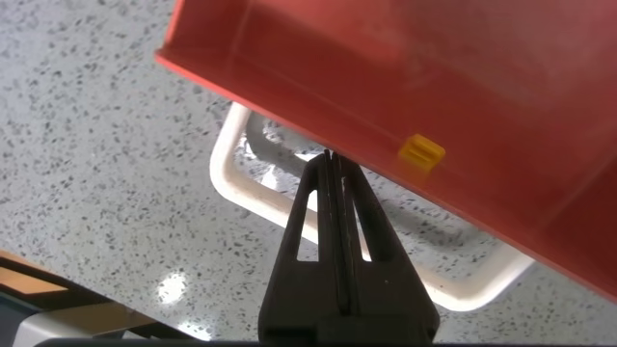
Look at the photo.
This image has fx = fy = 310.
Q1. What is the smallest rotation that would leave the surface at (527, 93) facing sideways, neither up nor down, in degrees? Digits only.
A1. 85

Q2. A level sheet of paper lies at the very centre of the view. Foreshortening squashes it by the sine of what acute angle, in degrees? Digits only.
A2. 69

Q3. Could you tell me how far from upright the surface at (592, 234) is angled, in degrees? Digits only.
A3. 6

